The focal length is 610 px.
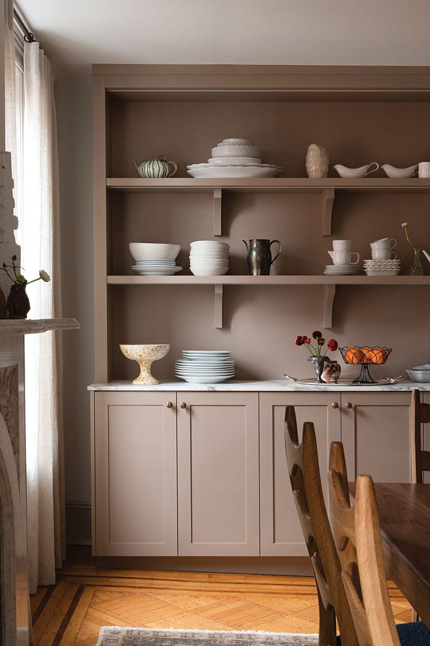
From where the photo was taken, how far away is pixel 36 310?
2953mm

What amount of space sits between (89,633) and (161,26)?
2.72 m

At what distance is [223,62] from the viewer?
331 cm

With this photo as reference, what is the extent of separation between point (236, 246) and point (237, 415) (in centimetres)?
100

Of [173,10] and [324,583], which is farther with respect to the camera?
[173,10]

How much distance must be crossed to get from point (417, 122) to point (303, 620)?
271 centimetres

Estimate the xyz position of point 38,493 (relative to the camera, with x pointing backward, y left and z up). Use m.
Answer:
(-2.98, 0.85, -0.83)

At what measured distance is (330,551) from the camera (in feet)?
3.93

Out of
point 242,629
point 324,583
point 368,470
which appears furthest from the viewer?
point 368,470

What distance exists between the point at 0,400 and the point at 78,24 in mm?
1894

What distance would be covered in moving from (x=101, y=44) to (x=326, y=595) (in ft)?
9.15

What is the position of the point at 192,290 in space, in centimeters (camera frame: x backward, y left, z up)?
(-357, 13, 19)

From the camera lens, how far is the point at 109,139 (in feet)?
11.4

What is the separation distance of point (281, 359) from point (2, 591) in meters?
1.99

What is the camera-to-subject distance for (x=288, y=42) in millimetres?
3076

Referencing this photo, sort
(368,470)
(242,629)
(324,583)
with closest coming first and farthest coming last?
(324,583) → (242,629) → (368,470)

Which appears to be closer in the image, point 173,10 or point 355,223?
point 173,10

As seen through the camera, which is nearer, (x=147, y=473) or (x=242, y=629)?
(x=242, y=629)

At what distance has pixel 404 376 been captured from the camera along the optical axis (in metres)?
3.52

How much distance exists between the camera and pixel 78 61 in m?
3.31

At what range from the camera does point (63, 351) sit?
360cm

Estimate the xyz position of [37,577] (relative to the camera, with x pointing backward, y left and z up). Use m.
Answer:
(-2.94, 0.85, -1.22)

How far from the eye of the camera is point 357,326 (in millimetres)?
3551
